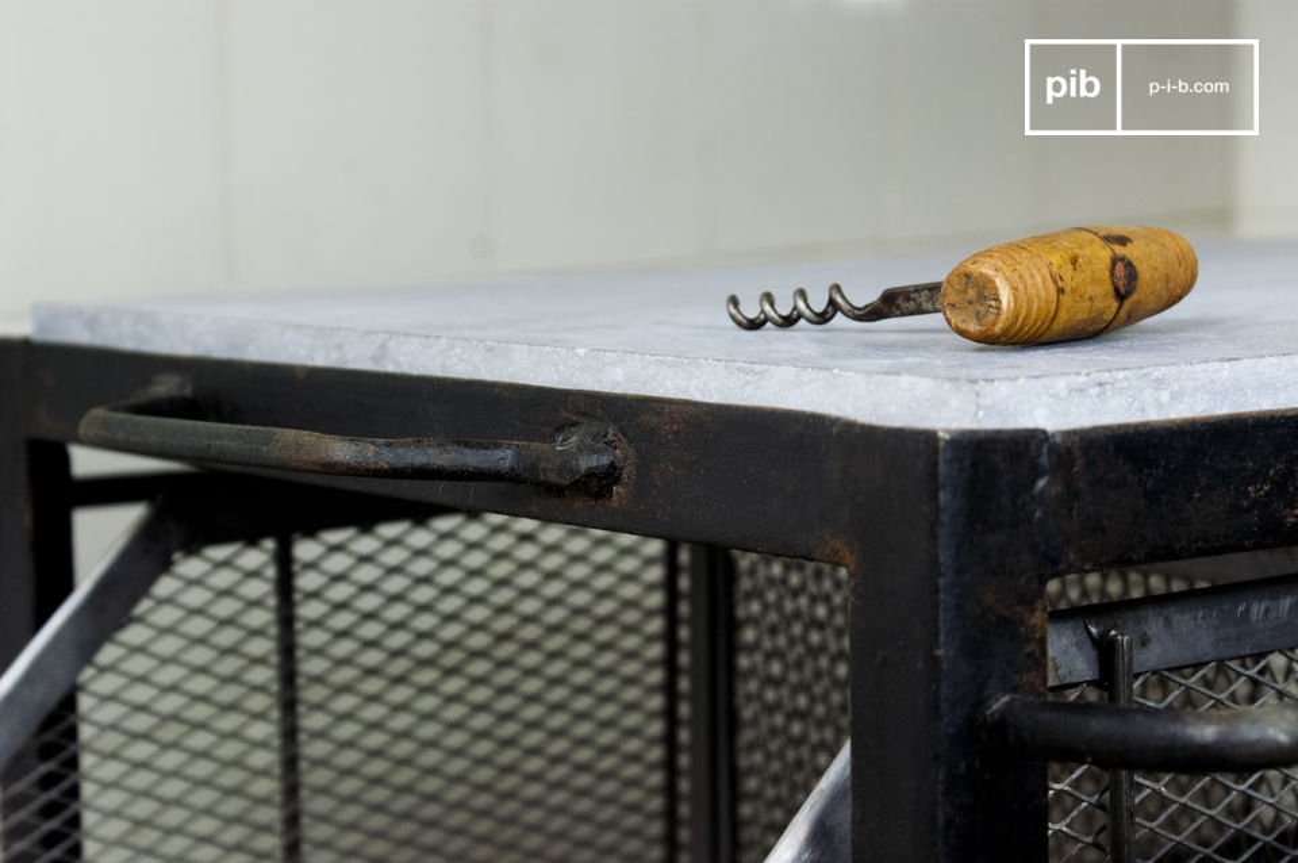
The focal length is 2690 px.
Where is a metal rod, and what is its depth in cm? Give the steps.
Location: (353, 456)
Edges: (77, 428), (617, 468)
Span in pixels = sqrt((617 - 77)**2 + (468 - 428)**2) = 541 px
Real span ~ 20.0 cm
Distance from the camera = focal length * real span / span in pixels = 2690 * 20.0 / 541 = 99.4 cm
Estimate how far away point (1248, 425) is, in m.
0.90
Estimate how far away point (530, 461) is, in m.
0.98
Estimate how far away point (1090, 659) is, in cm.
94.1
